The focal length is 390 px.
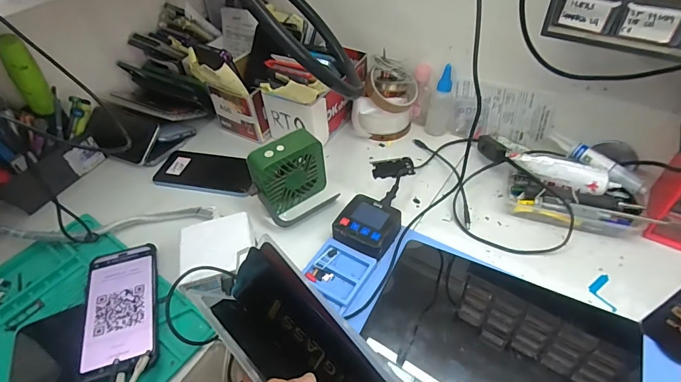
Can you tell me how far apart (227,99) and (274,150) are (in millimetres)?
192

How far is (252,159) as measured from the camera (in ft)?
1.642

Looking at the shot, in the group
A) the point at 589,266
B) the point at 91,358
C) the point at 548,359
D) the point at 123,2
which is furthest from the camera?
the point at 548,359

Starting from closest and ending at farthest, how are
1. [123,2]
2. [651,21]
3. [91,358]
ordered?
1. [651,21]
2. [91,358]
3. [123,2]

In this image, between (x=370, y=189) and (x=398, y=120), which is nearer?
(x=370, y=189)

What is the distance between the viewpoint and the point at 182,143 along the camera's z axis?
2.223ft

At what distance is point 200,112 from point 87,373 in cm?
43.2

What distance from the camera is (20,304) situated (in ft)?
1.546

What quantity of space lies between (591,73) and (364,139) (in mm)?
331

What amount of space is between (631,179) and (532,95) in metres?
0.169

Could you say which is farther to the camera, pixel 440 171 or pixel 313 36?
pixel 313 36

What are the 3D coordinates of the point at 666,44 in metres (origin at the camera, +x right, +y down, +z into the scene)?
(0.291, -0.131, 0.348)

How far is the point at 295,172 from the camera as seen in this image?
21.18 inches

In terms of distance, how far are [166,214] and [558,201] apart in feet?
1.729

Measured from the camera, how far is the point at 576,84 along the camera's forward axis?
51.9cm

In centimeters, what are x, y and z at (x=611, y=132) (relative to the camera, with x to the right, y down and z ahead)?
(36.9, -8.0, 53.0)

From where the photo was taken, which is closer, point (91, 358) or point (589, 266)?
point (91, 358)

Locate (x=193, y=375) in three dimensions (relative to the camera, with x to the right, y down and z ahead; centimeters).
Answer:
(-15.7, 19.7, 41.7)

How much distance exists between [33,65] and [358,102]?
0.455 m

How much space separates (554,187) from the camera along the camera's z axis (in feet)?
1.652

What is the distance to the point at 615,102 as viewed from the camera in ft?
1.662

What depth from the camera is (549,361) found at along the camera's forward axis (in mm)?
740

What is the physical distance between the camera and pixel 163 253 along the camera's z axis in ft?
1.655
